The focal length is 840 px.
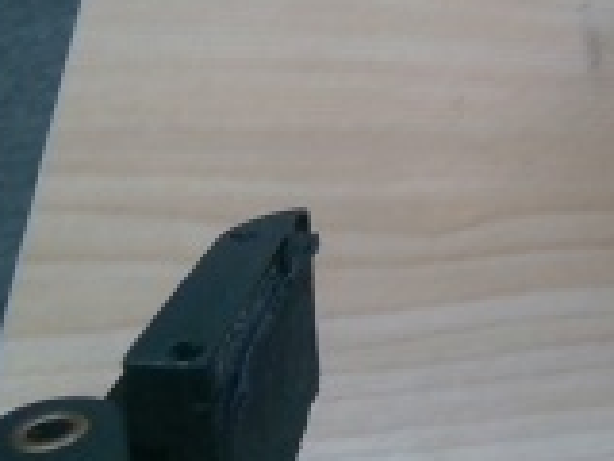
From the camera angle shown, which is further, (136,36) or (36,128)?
(36,128)

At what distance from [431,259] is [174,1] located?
0.371ft

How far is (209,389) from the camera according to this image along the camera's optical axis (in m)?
0.071

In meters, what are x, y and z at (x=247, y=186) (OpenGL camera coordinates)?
(-0.014, 0.011, -0.213)

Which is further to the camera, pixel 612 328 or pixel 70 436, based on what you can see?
pixel 612 328

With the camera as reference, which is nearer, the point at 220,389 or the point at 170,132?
the point at 220,389

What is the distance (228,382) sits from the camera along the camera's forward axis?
0.074 metres

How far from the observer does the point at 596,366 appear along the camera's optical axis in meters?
0.182

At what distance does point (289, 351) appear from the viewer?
0.304 feet

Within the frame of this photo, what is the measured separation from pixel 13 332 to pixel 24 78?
0.938 metres

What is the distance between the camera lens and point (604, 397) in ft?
0.582

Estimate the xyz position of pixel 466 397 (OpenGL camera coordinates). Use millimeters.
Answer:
(35, -36, -179)

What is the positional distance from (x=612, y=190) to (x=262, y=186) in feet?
0.297

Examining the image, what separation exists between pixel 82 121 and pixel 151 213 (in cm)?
3.6

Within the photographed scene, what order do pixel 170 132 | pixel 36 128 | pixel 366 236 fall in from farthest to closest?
1. pixel 36 128
2. pixel 170 132
3. pixel 366 236

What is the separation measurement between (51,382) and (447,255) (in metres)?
0.091

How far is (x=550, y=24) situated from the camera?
0.247 meters

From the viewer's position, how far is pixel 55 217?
210 mm

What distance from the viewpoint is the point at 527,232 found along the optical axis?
203 mm

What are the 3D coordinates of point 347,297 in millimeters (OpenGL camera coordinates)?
(10, -15, -194)

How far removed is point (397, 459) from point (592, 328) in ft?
0.183

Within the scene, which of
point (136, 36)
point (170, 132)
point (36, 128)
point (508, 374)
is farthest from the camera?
point (36, 128)

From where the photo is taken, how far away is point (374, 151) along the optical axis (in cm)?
21.9
